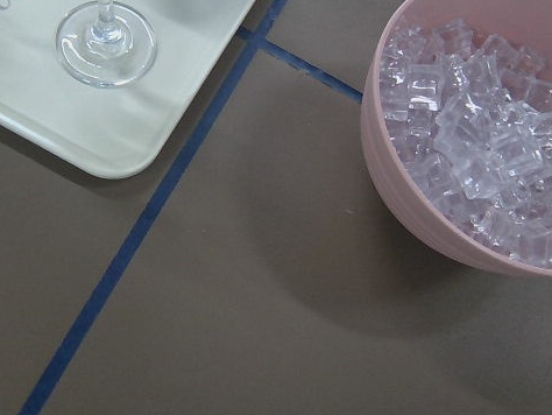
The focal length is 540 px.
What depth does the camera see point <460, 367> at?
Depth: 14.6 inches.
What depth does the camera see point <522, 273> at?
Depth: 12.0 inches.
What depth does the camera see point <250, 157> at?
Depth: 15.0 inches.
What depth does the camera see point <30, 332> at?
Depth: 12.4 inches.
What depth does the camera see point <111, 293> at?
Depth: 13.0 inches.
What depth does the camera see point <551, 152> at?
Depth: 14.3 inches.
